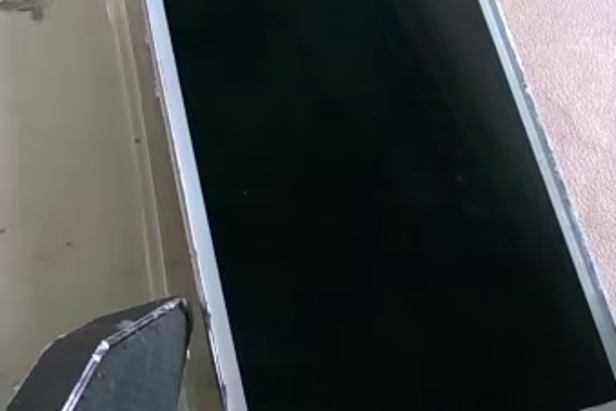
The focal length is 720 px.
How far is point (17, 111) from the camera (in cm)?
12.5
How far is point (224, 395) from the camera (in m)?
0.097
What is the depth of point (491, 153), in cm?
11.2
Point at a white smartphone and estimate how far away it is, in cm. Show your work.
Position in the image: (437, 406)
Opposite edges: (194, 257), (554, 167)
Span in the image = sqrt((554 - 194)^2 + (257 - 167)^2) = 371 px
Actual span: about 5.6 cm
Distance from the camera = focal length * actual span / span in the image = 720 * 5.6 / 371 = 10.9 cm
